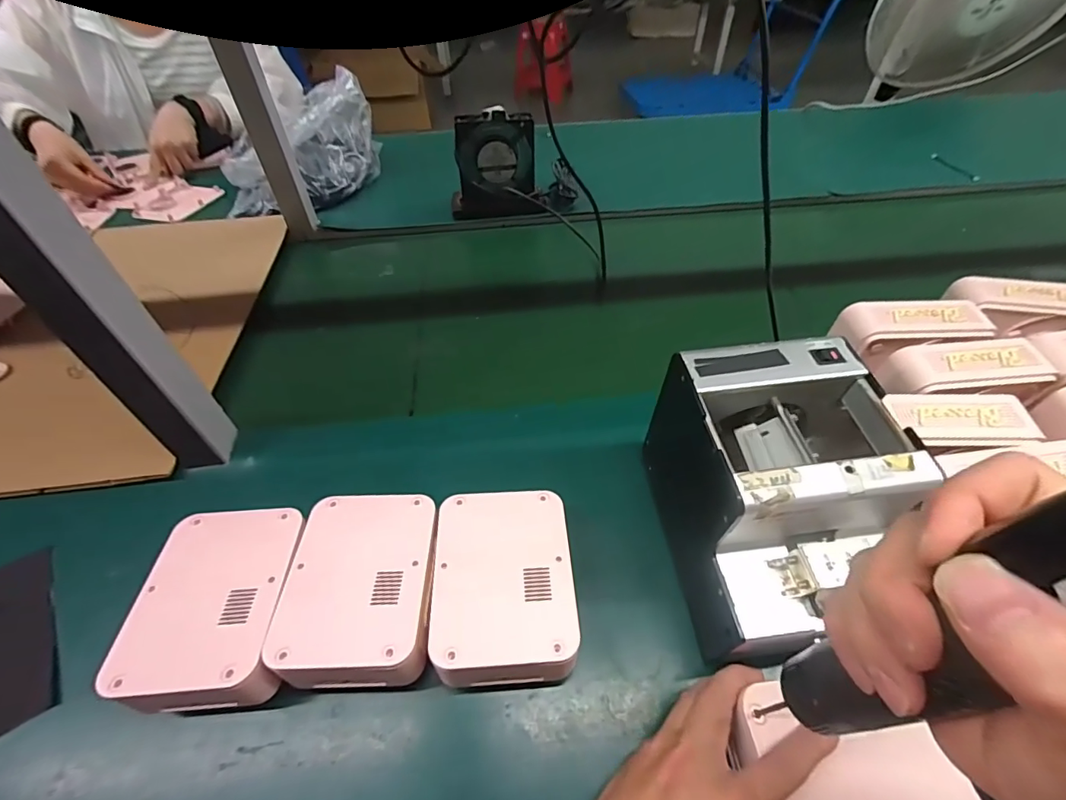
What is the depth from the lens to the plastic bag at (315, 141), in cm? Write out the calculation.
Edges: (229, 217), (370, 110)
Physical span across the line of sight ≈ 30.7 cm
Apparent span = sqrt((370 - 229)^2 + (217 - 110)^2) = 177 px
Focal length ≈ 470 px
Depth = focal length * physical span / apparent span = 470 * 30.7 / 177 = 81.5 cm
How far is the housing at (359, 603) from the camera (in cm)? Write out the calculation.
Edges: (348, 495), (348, 687)
Physical span across the line of sight ≈ 14.6 cm
Apparent span = 687 - 495 = 192 px
Depth = focal length * physical span / apparent span = 470 * 14.6 / 192 = 35.7 cm
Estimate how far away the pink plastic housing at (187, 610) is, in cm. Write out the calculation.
Edges: (95, 681), (281, 681)
Physical span across the line of sight ≈ 13.8 cm
Apparent span = 281 - 95 = 186 px
Depth = focal length * physical span / apparent span = 470 * 13.8 / 186 = 34.9 cm
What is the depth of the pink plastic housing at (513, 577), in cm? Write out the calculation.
Edges: (505, 491), (505, 684)
Physical span across the line of sight ≈ 14.6 cm
Apparent span = 684 - 491 = 193 px
Depth = focal length * physical span / apparent span = 470 * 14.6 / 193 = 35.6 cm
